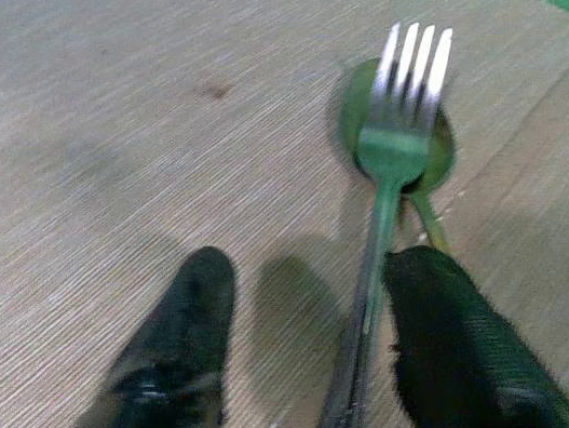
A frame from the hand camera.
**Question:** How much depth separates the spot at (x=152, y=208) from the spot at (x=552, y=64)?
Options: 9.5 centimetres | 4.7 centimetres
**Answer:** 4.7 centimetres

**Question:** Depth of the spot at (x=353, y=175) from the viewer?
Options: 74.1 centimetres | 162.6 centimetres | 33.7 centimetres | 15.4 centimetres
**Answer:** 15.4 centimetres

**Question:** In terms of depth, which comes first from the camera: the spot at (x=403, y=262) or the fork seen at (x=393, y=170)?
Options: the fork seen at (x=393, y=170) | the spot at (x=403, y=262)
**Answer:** the spot at (x=403, y=262)

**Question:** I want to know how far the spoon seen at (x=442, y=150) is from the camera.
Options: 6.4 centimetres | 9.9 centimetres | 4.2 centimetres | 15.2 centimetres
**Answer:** 15.2 centimetres

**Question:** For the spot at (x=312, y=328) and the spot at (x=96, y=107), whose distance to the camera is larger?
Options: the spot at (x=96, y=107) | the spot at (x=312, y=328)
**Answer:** the spot at (x=96, y=107)

